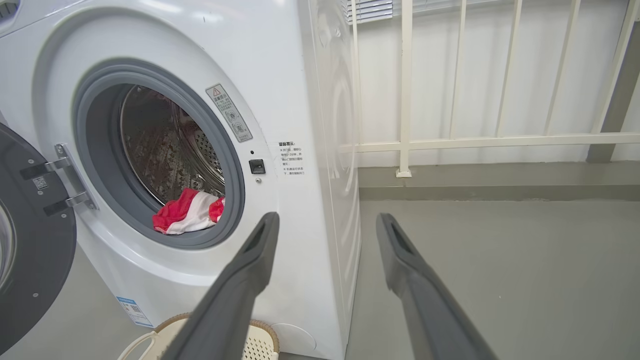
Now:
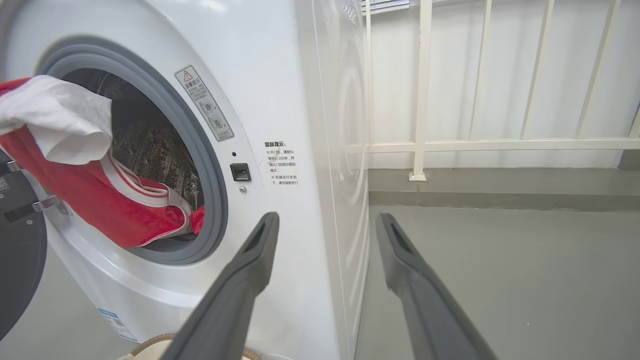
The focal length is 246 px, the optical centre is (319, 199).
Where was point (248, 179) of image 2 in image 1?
[263, 172]
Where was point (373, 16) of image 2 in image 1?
[359, 25]
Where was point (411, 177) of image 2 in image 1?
[397, 174]
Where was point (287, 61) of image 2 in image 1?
[297, 83]
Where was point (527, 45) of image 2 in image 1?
[499, 51]
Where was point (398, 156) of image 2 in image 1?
[385, 154]
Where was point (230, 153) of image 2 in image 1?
[248, 152]
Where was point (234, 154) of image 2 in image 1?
[252, 152]
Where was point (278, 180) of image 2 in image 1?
[288, 171]
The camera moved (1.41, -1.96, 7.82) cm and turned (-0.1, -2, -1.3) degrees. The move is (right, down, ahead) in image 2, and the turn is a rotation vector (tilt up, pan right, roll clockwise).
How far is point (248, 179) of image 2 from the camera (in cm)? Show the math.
Match in image 1: (263, 172)
Lens distortion: small
Corrected for the turn = (263, 172) rotated by (0.1, 2, 1.3) degrees = (273, 171)
Parallax in x = 273 − 248 = 25 px
Pixels from centre = 273 − 319 = -46 px
Depth = (focal length × move right − pixels from centre × move ahead) / parallax = (246 × 1.41 − (-46) × 7.82) / 25 = (346.86 − (-359.72)) / 25 = 706.58 / 25 = 28.3 cm
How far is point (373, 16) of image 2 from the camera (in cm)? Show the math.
Match in image 1: (359, 25)
Lens distortion: small
Corrected for the turn = (359, 25) rotated by (0.1, 2, 1.3) degrees = (372, 24)
Parallax in y = 24 − 16 = 8 px, too small to triangulate
Depth ≈ 100.1 cm
